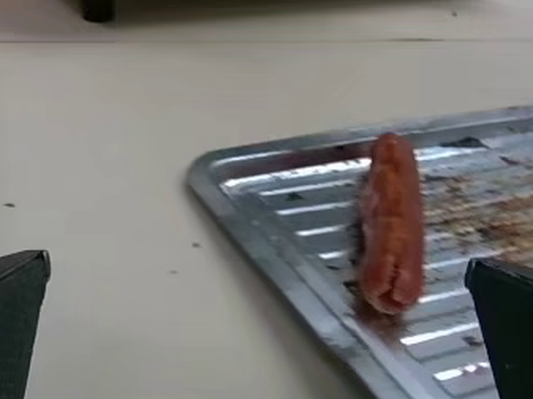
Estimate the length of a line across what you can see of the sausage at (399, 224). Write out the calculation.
Real span: about 1.8 cm
Opposite edges: (362, 224), (423, 224)
Span in pixels = 423 - 362 = 61 px
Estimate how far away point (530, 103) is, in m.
0.31
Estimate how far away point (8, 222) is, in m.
0.19
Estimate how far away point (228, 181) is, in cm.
21.4
